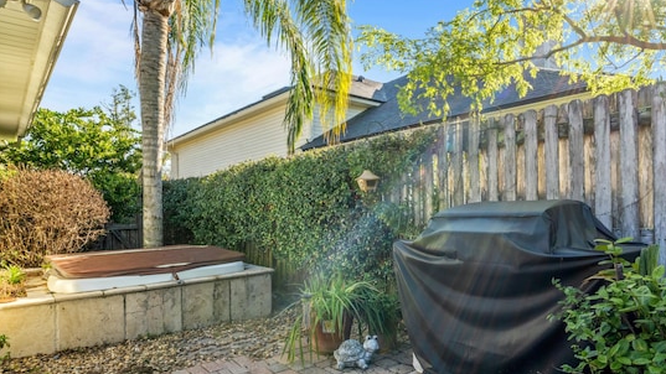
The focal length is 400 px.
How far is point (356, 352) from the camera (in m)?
3.378
